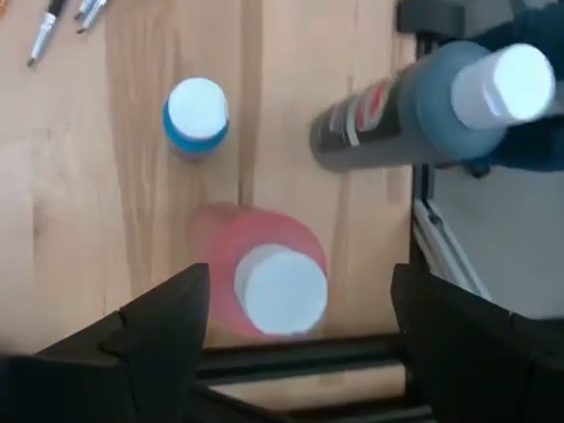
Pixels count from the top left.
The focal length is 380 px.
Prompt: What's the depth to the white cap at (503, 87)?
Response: roughly 5.4 in

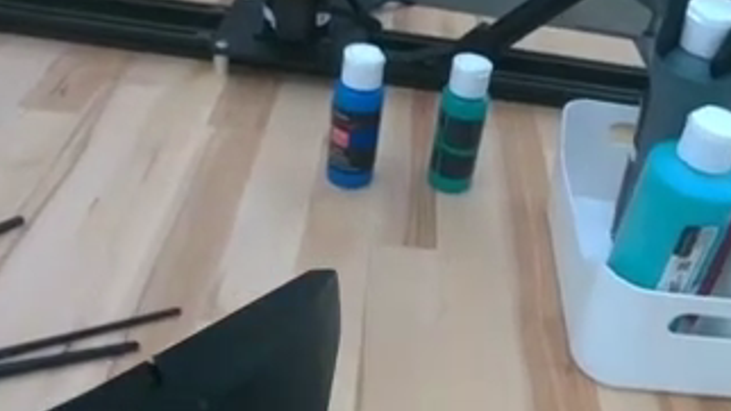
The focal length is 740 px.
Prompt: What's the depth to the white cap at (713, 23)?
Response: roughly 12.8 in

